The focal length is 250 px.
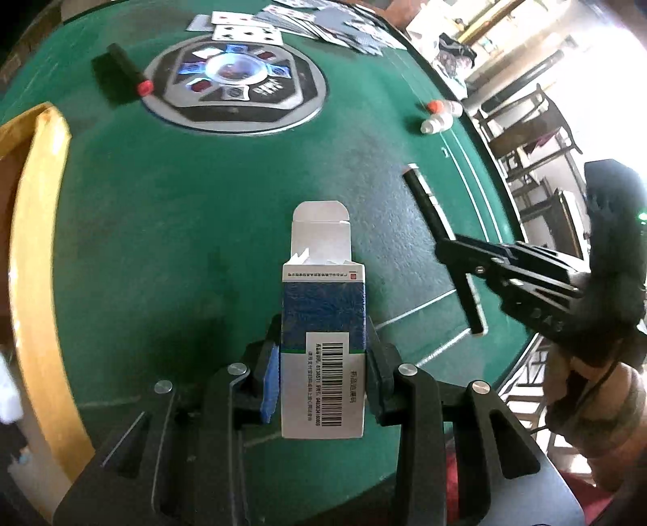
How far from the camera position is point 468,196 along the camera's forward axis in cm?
26.8

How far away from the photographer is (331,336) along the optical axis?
9.6 centimetres

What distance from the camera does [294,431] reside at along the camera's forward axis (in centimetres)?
8.6

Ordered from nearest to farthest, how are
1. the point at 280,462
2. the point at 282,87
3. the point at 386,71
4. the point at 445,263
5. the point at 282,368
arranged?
1. the point at 282,368
2. the point at 280,462
3. the point at 445,263
4. the point at 282,87
5. the point at 386,71

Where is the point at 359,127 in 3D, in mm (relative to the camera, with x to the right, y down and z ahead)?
(39, -133, 216)

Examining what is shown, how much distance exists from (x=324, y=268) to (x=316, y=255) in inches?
1.20

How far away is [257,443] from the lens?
11.9 cm

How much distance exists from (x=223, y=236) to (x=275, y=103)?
13.2cm

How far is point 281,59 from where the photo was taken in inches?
8.04

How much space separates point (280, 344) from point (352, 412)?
4.2cm

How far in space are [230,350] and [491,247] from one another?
0.609 ft

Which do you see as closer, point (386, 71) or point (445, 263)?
point (445, 263)

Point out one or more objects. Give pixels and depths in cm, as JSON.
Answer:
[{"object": "open medicine carton", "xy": [324, 324], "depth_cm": 9.7}, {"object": "green felt tabletop", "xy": [170, 211], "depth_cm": 13.3}]

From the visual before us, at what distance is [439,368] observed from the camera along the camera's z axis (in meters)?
0.186

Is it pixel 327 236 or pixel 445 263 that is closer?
pixel 327 236

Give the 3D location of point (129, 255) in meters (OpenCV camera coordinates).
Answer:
(-0.114, -0.004, 0.117)

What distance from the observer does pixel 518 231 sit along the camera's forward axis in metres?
0.310

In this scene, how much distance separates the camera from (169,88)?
147mm
